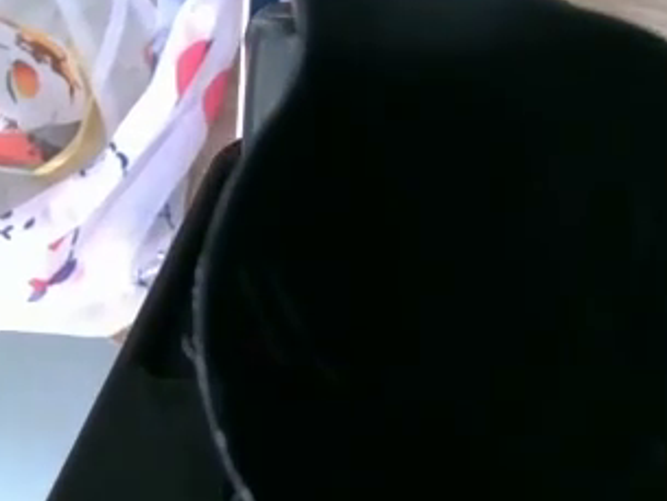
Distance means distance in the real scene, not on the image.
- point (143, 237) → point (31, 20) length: 14.7 cm
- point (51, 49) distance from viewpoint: 32.6 cm
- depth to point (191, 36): 25.2 cm
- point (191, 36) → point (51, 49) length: 11.2 cm
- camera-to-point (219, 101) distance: 30.2 cm
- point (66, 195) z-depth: 26.8 cm
